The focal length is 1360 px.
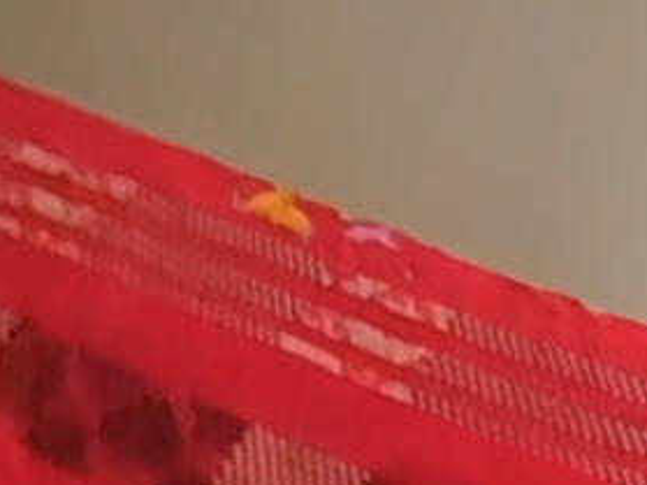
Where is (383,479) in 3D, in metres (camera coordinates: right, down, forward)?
(0.040, 0.153, 0.897)

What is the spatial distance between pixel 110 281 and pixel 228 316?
101 mm

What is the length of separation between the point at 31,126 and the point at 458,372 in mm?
480

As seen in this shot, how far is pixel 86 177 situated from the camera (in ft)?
3.783

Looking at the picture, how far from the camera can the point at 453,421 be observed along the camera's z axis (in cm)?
92.7

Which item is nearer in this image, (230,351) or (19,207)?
(230,351)

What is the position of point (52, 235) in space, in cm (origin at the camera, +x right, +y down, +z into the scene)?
(-20.2, -0.6, 109.8)

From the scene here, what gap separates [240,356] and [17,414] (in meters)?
0.151

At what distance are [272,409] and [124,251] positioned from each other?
201 mm

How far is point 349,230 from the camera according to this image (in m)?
1.058

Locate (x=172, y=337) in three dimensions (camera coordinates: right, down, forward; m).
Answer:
(-0.103, 0.067, 1.007)

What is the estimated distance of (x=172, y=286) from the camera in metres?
1.039

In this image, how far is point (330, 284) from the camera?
102.0 centimetres

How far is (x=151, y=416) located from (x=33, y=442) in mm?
78

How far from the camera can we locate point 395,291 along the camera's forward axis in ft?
3.298

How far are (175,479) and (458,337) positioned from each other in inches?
8.30

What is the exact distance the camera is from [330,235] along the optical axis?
1.056 m

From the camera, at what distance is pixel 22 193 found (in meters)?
1.141

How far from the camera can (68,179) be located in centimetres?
115.1
